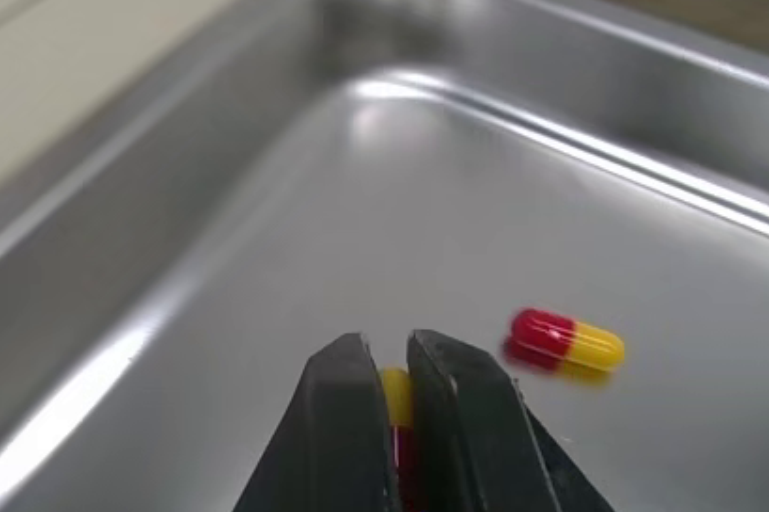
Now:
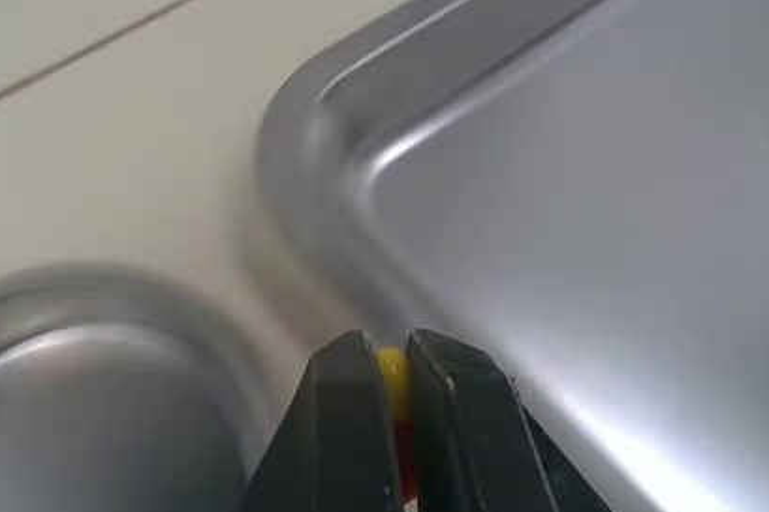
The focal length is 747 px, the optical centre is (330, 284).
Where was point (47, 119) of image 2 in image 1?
out of view
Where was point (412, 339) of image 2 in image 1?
on the gripper
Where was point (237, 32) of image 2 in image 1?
out of view
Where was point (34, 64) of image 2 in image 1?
out of view
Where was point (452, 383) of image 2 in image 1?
on the gripper
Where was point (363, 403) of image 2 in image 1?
on the gripper
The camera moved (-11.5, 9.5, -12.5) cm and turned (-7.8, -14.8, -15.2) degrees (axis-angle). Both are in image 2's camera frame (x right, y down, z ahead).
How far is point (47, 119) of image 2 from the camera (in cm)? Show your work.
Same point in image 1: out of view, so can't triangulate
Depth by eye ≈ 22.4 cm
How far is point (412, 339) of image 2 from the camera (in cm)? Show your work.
Same point in image 1: it moves with the camera, so can't triangulate
Depth by eye ≈ 9.4 cm
